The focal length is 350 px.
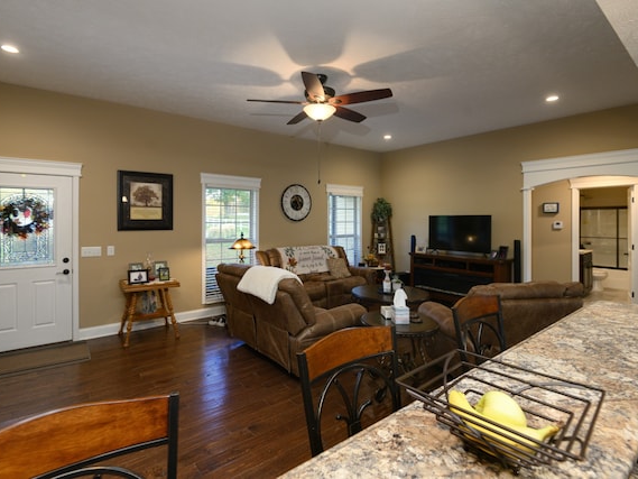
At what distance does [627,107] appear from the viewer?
4750 mm

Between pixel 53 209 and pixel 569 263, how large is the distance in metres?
7.47

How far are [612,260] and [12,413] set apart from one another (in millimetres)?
11866

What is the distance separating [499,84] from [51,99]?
527 centimetres

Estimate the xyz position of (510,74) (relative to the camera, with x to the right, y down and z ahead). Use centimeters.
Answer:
(203, -175, 376)

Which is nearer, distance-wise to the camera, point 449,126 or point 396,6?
point 396,6

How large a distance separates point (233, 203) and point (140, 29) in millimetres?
3082

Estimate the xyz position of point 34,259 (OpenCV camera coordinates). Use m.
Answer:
(-3.38, 0.24, 3.98)

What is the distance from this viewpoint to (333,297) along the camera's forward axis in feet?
18.4

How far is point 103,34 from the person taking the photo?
9.35 ft

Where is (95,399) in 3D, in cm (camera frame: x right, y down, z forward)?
(-189, 135, 286)

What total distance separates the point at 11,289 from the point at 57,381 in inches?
58.9

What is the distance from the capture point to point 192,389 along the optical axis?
3.03 m

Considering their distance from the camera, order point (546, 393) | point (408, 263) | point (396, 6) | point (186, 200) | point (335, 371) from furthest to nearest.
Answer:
1. point (408, 263)
2. point (186, 200)
3. point (396, 6)
4. point (335, 371)
5. point (546, 393)

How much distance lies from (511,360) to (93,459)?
129 centimetres

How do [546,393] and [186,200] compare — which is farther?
[186,200]

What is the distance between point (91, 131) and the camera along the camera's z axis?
4.31 m

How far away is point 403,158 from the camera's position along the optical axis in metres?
7.43

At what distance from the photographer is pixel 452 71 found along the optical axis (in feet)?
12.0

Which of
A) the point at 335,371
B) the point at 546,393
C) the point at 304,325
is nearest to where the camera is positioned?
the point at 546,393

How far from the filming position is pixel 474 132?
6.15 m

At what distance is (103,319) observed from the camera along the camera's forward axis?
14.6ft

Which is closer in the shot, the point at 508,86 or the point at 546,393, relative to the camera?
the point at 546,393
